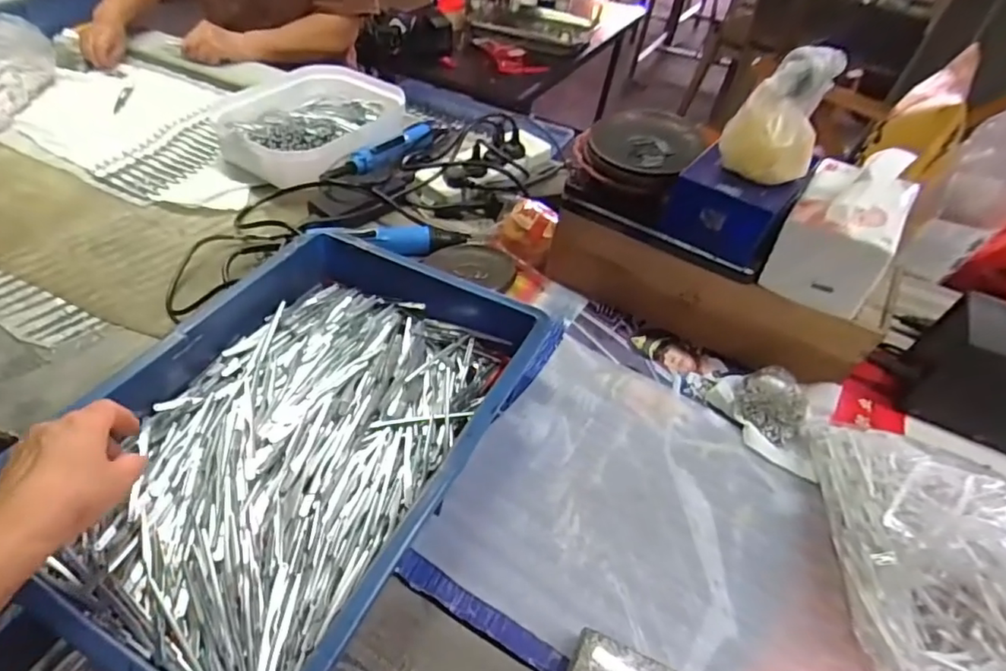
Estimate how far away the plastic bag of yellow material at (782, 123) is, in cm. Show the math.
Endpoints: (806, 45), (755, 183)
Actual size ≈ 12.7 cm
Size in pixels = √((806 − 755)² + (183 − 45)²) = 147 px
Focal length ≈ 550 px
Distance from the camera = focal length × actual size / size in pixels = 550 × 12.7 / 147 = 47.5 cm
